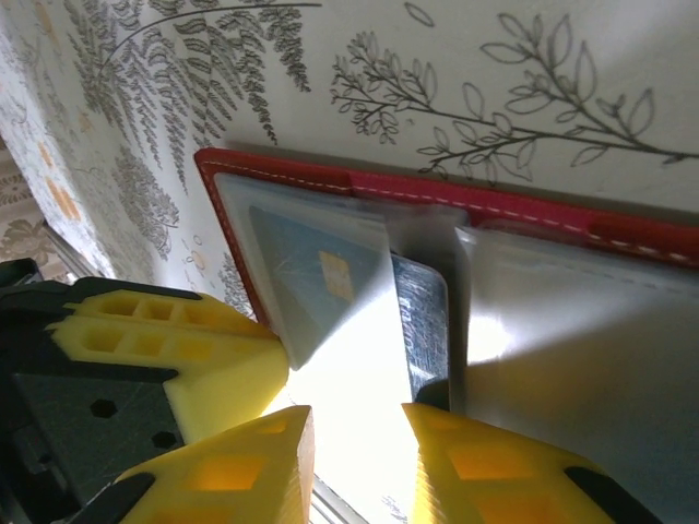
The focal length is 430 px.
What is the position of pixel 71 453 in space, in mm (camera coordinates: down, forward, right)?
(49, 108, -72)

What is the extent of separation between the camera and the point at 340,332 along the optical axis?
0.366 feet

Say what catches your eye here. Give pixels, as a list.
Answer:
- clear sleeves (547,318)

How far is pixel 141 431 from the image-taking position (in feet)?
0.36

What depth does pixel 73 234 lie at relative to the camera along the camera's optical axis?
0.39 metres

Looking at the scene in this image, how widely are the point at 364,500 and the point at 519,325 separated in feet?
0.44

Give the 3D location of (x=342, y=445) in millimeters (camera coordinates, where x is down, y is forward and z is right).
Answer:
(68, 156, -4)

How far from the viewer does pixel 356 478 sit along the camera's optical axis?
0.16m

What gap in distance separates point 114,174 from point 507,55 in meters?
0.21

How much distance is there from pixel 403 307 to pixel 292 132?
1.82 inches

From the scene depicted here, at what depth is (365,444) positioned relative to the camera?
0.14m

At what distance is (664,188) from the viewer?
0.166 feet

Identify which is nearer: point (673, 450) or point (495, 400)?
point (673, 450)

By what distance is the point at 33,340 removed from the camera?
10.9 centimetres

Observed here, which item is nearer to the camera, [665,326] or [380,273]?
[665,326]

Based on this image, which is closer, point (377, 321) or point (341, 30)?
point (341, 30)

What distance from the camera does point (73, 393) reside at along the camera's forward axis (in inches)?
3.99

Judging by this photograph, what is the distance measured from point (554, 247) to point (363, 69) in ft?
0.14
